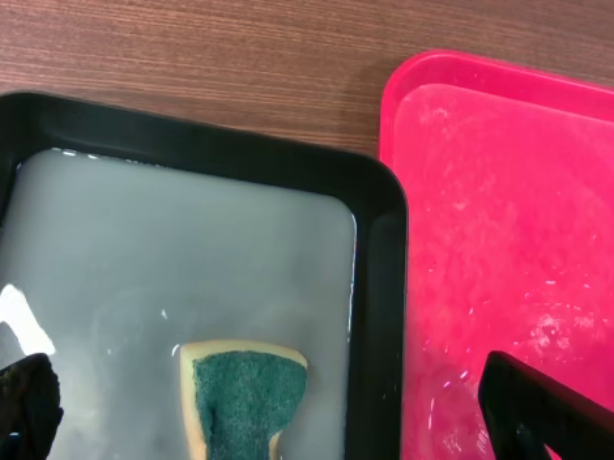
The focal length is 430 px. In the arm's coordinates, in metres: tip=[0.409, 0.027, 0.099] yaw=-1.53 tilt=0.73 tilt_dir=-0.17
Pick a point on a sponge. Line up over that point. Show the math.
Sponge: pixel (241, 395)
Going straight down, the gripper lands at: (232, 358)
Error right in the picture ≈ 0.004 m
Error up in the picture ≈ -0.013 m
Picture right, in the arm's axes = (cos(yaw), sin(yaw)) = (cos(-1.53), sin(-1.53)) = (0.041, -0.999)
Picture up, in the arm's axes = (-sin(yaw), cos(yaw)) = (0.999, 0.041)
Move = error right · picture right + error up · picture up = 0.004 · (0.041, -0.999) + (-0.013) · (0.999, 0.041) = (-0.013, -0.005) m
Goal = tip + move = (0.409, 0.027) + (-0.013, -0.005) = (0.396, 0.022) m
Distance to move = √((-0.013)² + (-0.005)²) = 0.014 m
Lined up before moving (within 0.02 m)? 0.014 < 0.02, so yes
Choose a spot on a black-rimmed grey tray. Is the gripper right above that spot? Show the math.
Black-rimmed grey tray: pixel (178, 127)
Going straight down, the gripper lands at: (232, 358)
Error right in the picture ≈ -0.027 m
Error up in the picture ≈ 0.094 m
Picture right, in the arm's axes = (cos(yaw), sin(yaw)) = (cos(-1.53), sin(-1.53)) = (0.041, -0.999)
Picture up, in the arm's axes = (-sin(yaw), cos(yaw)) = (0.999, 0.041)
Move = error right · picture right + error up · picture up = -0.027 · (0.041, -0.999) + 0.094 · (0.999, 0.041) = (0.093, 0.031) m
Goal = tip + move = (0.409, 0.027) + (0.093, 0.031) = (0.502, 0.058) m
Distance to move = √(0.093² + 0.031²) = 0.098 m
Lined up (within 0.02 m)? 0.098 ≥ 0.02, so no
